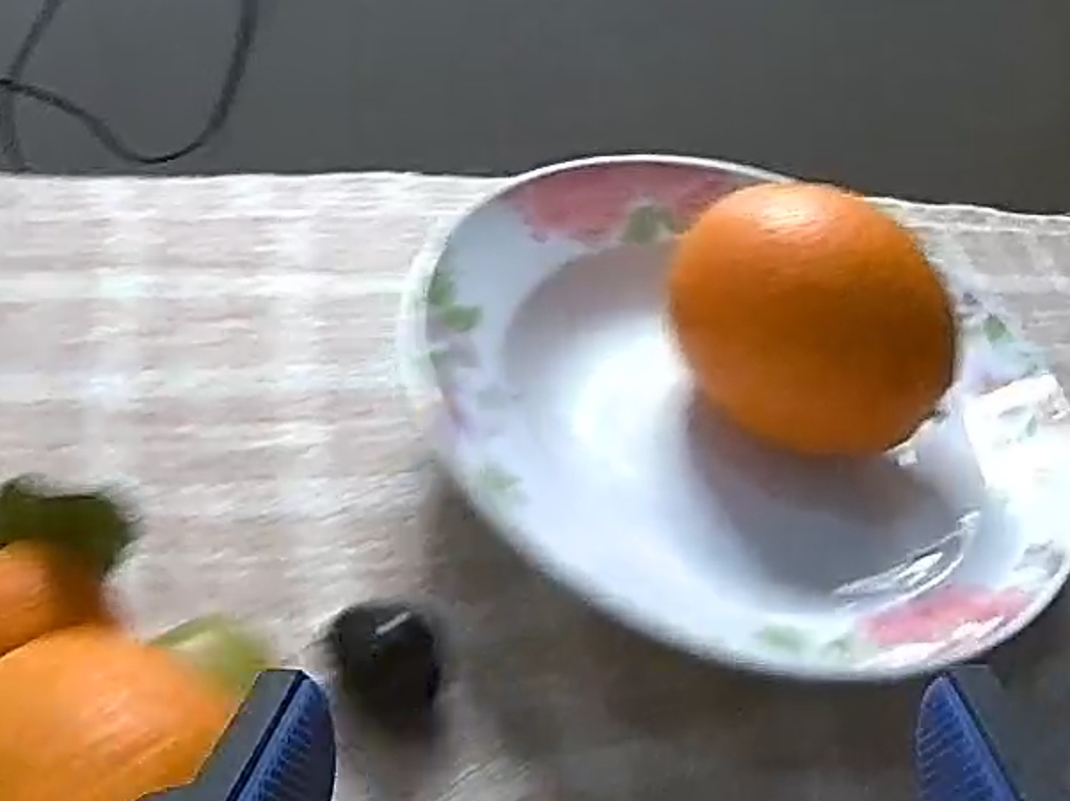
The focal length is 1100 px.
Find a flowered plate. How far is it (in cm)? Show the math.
Position in the image: (546, 380)
Endpoints: (422, 259), (1059, 586)
Size in pixels = √((1059 − 422)² + (586 − 259)²) = 716 px
Physical size ≈ 17.0 cm
Distance from the camera = focal length × physical size / size in pixels = 1100 × 17.0 / 716 = 26.1 cm
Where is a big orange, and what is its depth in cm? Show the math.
Position in the image: (813, 324)
Endpoints: (670, 319), (953, 319)
Size in pixels = 953 − 670 = 283 px
Physical size ≈ 6.9 cm
Distance from the camera = focal length × physical size / size in pixels = 1100 × 6.9 / 283 = 26.8 cm
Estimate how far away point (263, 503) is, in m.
0.240
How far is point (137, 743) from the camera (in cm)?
12.6
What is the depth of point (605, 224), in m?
0.309
